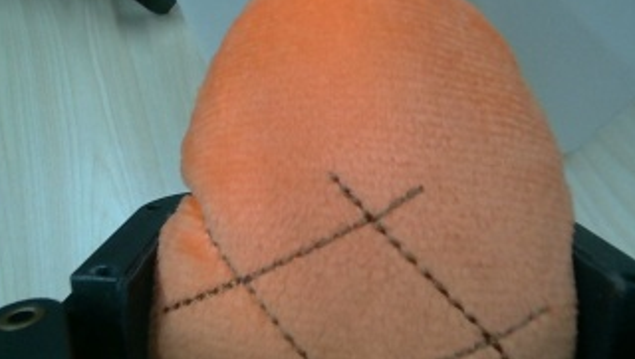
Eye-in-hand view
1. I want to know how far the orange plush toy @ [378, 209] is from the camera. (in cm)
6.1
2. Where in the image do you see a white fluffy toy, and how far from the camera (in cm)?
Not in the image.
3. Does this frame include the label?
No.
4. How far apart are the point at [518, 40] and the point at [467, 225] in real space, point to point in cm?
15.8
